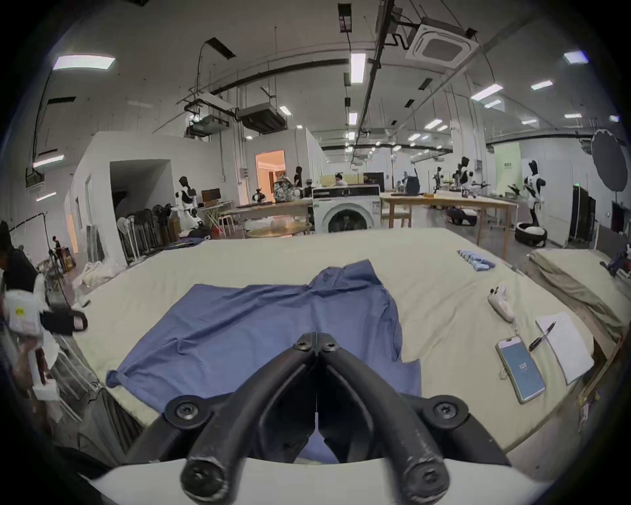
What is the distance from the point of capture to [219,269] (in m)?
0.742

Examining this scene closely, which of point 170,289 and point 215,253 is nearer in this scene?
point 170,289

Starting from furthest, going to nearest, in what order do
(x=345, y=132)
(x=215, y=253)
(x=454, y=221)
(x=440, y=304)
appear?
(x=345, y=132) → (x=454, y=221) → (x=215, y=253) → (x=440, y=304)

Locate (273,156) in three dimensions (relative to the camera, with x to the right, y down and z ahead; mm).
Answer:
(-1530, -3492, 6153)

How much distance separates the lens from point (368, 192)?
1500 mm

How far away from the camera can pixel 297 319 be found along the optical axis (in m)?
0.417

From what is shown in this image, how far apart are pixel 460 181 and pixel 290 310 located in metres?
4.602

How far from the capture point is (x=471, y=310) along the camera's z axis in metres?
0.344

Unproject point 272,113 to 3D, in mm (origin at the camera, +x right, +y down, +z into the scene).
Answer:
(-1272, -4131, 4452)

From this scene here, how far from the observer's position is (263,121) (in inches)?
185.89

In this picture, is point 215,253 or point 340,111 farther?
point 340,111

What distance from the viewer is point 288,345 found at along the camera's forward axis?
34.6cm

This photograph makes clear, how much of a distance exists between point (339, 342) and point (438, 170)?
706.3 centimetres

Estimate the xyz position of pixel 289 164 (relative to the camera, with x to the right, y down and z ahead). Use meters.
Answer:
(-0.916, -3.087, 6.053)

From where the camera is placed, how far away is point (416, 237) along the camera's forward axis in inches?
36.01

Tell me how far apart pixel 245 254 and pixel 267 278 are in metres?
0.340

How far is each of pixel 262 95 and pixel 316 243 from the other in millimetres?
8341

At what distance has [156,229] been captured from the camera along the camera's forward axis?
3824 millimetres

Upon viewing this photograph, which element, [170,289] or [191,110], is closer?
[170,289]

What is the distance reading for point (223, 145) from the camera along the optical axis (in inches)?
209.77

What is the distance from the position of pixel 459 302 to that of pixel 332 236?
0.779 m

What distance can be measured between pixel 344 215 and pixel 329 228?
0.585 feet

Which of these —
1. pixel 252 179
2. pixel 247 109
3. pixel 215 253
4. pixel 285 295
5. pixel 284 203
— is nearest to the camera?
pixel 285 295
